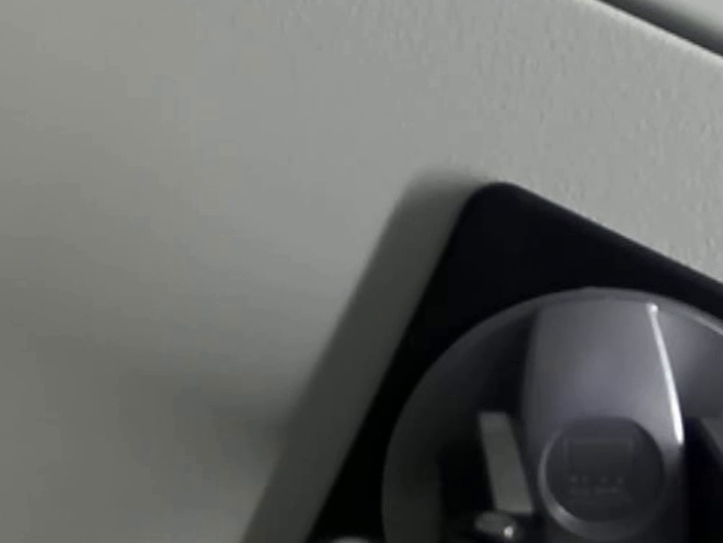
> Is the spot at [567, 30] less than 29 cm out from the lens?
Yes
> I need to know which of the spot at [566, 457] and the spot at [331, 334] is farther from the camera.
The spot at [331, 334]
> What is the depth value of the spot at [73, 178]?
19.7 cm
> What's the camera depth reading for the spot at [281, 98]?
19.0 cm
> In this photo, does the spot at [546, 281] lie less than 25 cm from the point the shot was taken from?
Yes
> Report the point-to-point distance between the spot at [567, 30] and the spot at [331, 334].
7.2 cm
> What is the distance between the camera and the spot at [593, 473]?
16.3 cm
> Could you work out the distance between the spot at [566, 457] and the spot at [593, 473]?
0.5 cm
